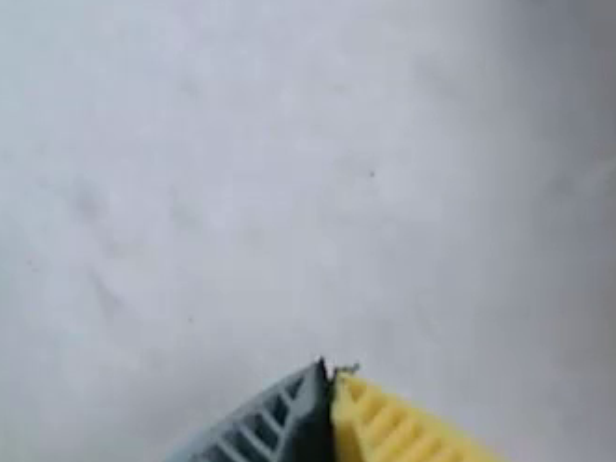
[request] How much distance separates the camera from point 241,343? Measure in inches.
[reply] ~6.6 in
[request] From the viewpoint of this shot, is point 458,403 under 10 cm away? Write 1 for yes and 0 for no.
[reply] 0
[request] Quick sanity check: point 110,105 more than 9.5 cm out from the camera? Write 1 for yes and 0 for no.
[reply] 1
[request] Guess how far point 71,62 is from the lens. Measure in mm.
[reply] ~206 mm
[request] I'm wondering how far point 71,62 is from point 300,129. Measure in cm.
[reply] ~6.1 cm
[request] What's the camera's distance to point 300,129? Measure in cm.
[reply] ~18.3 cm
